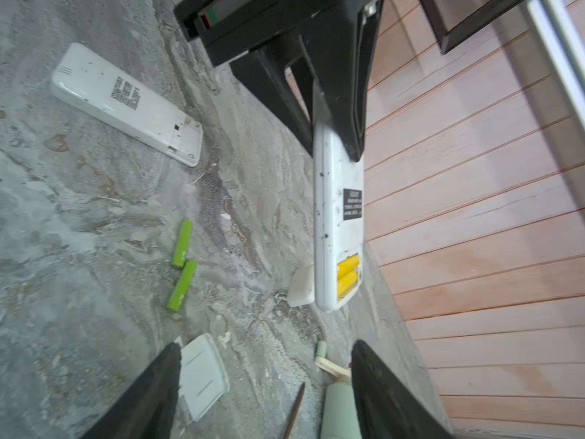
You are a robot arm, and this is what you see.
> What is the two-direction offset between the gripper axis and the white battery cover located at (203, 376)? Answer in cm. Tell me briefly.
It's 4.8cm to the left and 11.2cm down.
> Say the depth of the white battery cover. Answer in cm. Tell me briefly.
Roughly 19.9cm from the viewpoint.
